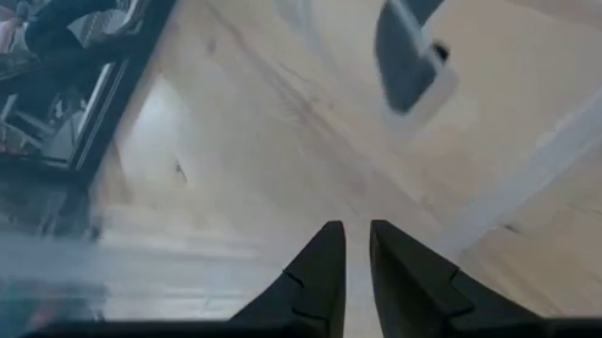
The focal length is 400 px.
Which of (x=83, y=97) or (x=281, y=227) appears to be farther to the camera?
(x=83, y=97)

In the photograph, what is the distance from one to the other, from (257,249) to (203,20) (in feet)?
0.907

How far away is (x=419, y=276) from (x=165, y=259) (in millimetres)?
322

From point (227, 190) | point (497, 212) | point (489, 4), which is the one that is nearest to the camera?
point (497, 212)

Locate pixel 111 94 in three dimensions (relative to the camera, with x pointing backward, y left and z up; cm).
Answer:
(-52.4, 24.3, 9.6)

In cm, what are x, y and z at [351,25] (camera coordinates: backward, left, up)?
(-24.7, -3.1, 8.9)

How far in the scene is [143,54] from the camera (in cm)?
51.3

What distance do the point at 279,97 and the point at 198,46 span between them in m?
0.178

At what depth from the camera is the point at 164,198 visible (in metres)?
0.389

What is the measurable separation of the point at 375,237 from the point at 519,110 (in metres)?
0.102

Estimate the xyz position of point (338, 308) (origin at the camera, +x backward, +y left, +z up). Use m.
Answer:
(-0.073, -0.007, -0.026)

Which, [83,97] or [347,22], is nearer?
[347,22]

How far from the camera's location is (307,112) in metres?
0.259

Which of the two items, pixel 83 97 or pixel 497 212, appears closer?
pixel 497 212

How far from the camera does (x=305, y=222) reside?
234mm

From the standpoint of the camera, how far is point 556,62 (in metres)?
0.151

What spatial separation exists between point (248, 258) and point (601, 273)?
19.7 cm

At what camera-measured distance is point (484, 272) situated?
152 millimetres

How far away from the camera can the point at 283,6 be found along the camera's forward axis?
0.313 metres

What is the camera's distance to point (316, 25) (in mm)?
275

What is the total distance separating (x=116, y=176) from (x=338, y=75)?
36.6cm

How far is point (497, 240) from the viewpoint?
151mm

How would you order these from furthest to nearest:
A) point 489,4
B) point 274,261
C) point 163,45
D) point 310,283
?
point 163,45 → point 274,261 → point 489,4 → point 310,283
